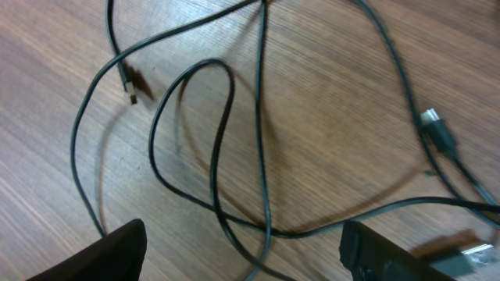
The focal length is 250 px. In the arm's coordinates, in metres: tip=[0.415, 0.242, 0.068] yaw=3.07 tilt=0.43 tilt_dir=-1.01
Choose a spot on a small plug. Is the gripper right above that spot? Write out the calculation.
Small plug: at (434, 127)
Going straight down, the gripper lands at: (278, 182)
Error right in the picture ≈ 0.086 m
Error up in the picture ≈ 0.039 m
Picture right, in the arm's axes = (cos(yaw), sin(yaw)) = (cos(3.07), sin(3.07)) = (-0.997, 0.072)
Picture up, in the arm's axes = (-sin(yaw), cos(yaw)) = (-0.072, -0.997)
Move = error right × picture right + error up × picture up = 0.086 × (-0.997, 0.072) + 0.039 × (-0.072, -0.997) = (-0.089, -0.033) m
Target = tip + move = (0.415, 0.242) + (-0.089, -0.033) = (0.326, 0.209) m
Distance to move = √((-0.089)² + (-0.033)²) = 0.095 m
Lined up (within 0.02 m)? 0.095 ≥ 0.02, so no
